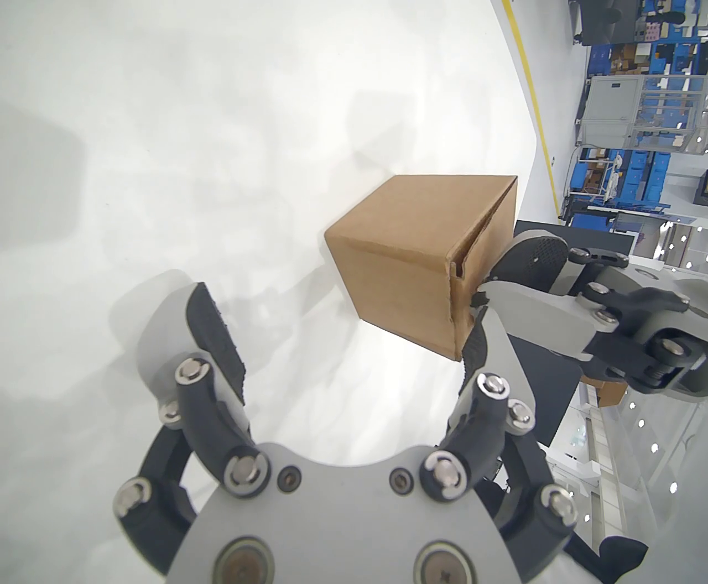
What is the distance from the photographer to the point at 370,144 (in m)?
0.165

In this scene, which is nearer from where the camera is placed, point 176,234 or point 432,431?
point 176,234

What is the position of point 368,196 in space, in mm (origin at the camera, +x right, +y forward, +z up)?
(15, 168, 63)

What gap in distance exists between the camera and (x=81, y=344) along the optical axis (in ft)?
0.292

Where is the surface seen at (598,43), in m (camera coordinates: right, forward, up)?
(3.108, 2.749, 3.097)

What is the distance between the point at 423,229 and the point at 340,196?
6.1 cm

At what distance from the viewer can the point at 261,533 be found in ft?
0.164

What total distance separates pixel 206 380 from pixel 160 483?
0.096 feet

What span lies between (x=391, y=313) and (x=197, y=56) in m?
0.147

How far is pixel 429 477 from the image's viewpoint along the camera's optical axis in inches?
2.17

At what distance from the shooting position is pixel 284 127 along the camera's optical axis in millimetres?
122

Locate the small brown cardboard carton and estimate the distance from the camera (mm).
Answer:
(410,260), 118 mm

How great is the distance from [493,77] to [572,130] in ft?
19.491

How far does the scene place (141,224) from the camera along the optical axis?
0.307 feet

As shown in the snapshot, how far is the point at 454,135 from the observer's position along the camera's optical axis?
0.236m

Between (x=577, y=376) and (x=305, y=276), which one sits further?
(x=577, y=376)

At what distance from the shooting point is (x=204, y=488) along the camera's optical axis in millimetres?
145
